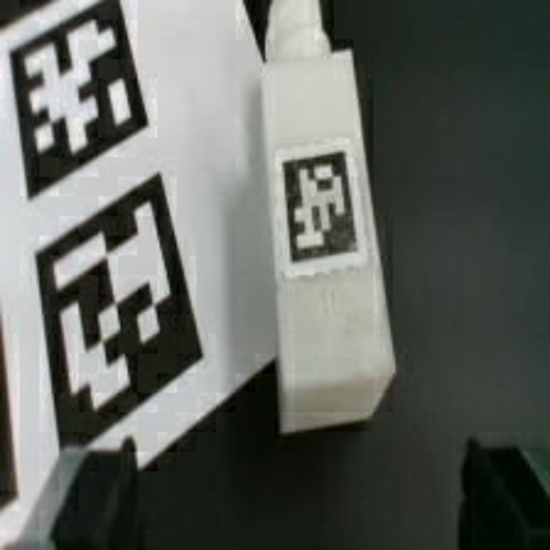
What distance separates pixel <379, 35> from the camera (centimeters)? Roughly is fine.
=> Around 17 centimeters.
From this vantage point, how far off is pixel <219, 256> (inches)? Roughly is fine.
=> About 6 inches from the camera.
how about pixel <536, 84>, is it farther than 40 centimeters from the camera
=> no
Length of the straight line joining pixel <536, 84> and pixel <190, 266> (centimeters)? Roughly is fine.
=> Close to 15 centimeters.
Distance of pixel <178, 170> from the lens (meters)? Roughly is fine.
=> Depth: 0.15 meters.
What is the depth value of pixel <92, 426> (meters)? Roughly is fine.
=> I'd estimate 0.13 meters.
